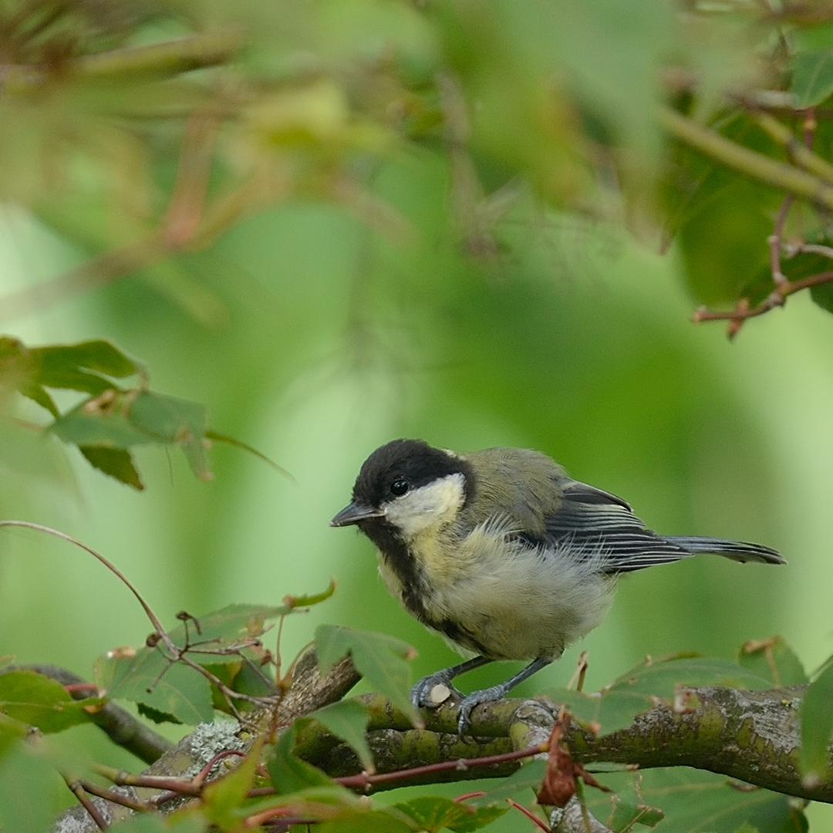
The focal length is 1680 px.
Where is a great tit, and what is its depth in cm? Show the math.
Pixel: (503, 553)
Edges: (330, 523), (783, 563)
Span in pixels = sqrt((783 - 330)^2 + (563 - 523)^2) = 455 px
Real span ≈ 13.2 cm
Distance = focal length * real span / span in pixels = 1680 * 13.2 / 455 = 48.7 cm
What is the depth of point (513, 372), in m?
0.606
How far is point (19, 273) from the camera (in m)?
0.544
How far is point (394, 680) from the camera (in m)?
0.308
